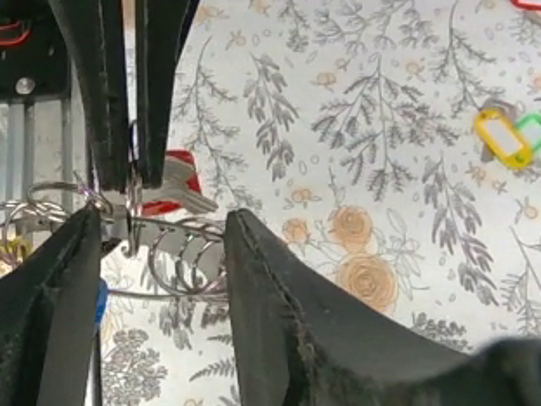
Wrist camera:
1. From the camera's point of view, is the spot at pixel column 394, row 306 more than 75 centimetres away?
No
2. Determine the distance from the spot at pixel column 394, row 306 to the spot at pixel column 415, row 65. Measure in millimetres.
190 millimetres
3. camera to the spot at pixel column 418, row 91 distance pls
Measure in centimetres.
53.2 centimetres
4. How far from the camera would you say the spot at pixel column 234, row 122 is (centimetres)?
51.5 centimetres
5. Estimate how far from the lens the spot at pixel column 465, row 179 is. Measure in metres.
0.507 metres
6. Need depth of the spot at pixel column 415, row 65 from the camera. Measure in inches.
21.3 inches
